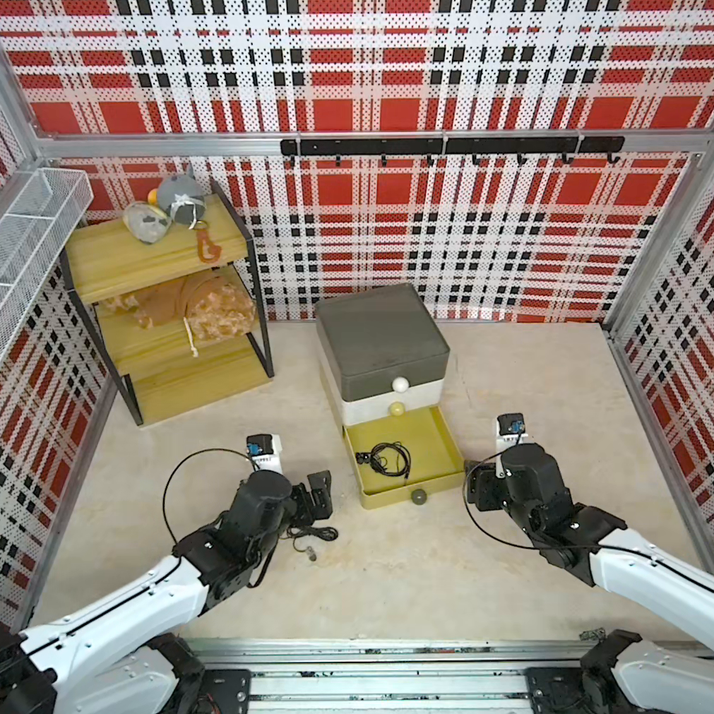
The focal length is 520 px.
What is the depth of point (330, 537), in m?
0.91
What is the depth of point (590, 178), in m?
1.00
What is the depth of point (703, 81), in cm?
85.5
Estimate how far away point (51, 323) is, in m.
0.99
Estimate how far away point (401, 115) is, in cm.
89.4
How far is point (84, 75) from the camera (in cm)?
84.0
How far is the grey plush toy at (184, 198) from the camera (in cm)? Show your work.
Endpoints: (169, 175), (198, 220)
Real span ≈ 9.0 cm
Span in the image = √((198 − 169)² + (220 − 175)²) = 54 px
Distance = focal length × real span / span in the image = 520 × 9.0 / 54 = 86.7 cm
